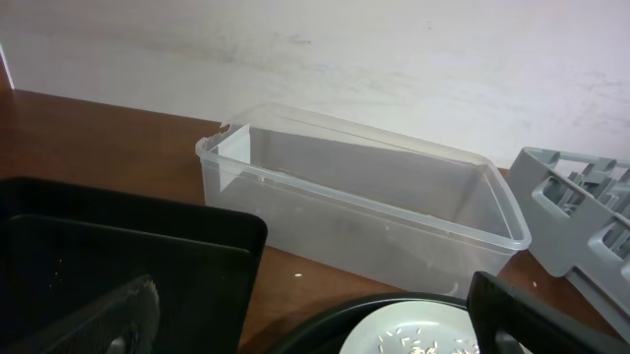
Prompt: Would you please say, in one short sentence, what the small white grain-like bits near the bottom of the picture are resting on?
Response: They are resting on a round white plate or dish.

Prompt: quick q: the shallow black rectangular tray near x=117, y=257 farther from cam than the spot at pixel x=561, y=118?
Response: no

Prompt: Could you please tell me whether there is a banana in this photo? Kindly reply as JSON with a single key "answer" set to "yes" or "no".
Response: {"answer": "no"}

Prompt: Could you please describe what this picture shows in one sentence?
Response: A gripper's dark fingers reach over a brown table holding a black tray, a clear plastic container, a grey plastic rack or basket, and a white round dish with small white bits on it inside a dark round item, all in front of a pale wall.

Prompt: Say which is nearer to the lens: the spot at pixel x=454, y=325 or the spot at pixel x=119, y=129. Use a full sentence.
Response: Of the spot at pixel x=454, y=325 and the spot at pixel x=119, y=129, nearest the camera position is the spot at pixel x=454, y=325.

Prompt: Depth check: which is nearer the camera, the spot at pixel x=447, y=201 or the spot at pixel x=421, y=27? Use a full sentence.
Response: Between the spot at pixel x=421, y=27 and the spot at pixel x=447, y=201, the nearer to the camera turns out to be the spot at pixel x=447, y=201.

